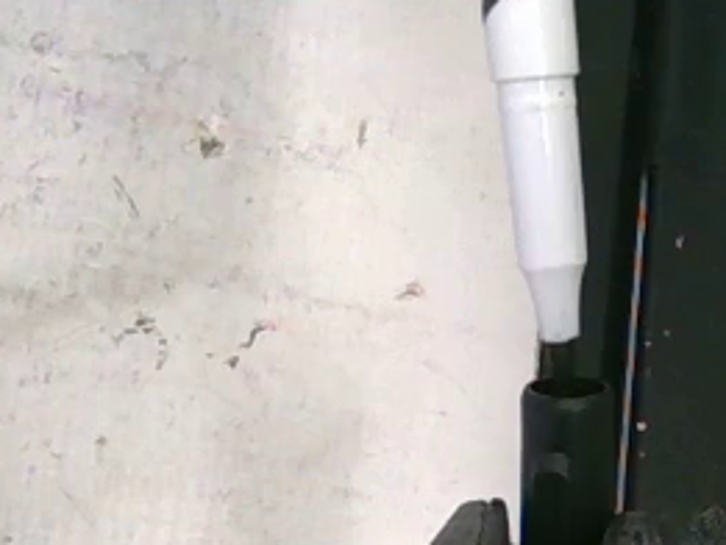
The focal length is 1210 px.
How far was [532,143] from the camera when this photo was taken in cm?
13.2

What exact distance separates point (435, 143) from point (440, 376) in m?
0.070

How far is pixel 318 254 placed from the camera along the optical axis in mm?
344

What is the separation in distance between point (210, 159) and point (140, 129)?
2.1 centimetres

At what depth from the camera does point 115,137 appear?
1.165 ft

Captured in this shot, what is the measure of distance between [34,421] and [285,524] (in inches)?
2.70

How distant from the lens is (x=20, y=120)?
0.356 meters

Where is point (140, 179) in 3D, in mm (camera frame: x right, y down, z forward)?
(-58, -24, 351)

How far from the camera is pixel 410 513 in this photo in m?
0.320

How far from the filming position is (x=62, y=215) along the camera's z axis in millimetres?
347

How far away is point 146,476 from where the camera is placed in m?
0.323

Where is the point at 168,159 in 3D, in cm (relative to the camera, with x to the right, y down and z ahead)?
(-5.1, -3.0, 35.3)

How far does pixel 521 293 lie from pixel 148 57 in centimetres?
12.4

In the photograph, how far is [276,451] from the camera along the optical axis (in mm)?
325

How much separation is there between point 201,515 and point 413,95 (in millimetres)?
134

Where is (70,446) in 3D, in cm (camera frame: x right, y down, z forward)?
(-7.3, 4.5, 32.5)

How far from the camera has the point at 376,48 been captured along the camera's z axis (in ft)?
1.202

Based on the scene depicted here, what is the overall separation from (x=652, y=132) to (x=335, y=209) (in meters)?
0.098
